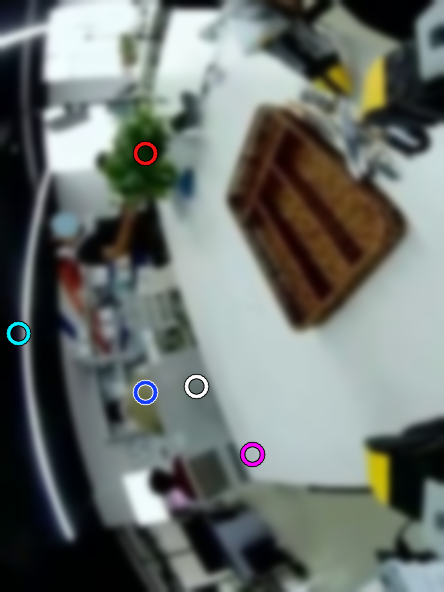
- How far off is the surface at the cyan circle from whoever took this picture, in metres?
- 3.52 m.
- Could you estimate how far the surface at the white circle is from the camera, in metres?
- 1.19 m.
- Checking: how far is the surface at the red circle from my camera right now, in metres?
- 0.75 m.
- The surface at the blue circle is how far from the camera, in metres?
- 2.24 m.
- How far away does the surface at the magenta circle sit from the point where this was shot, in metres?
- 0.87 m.
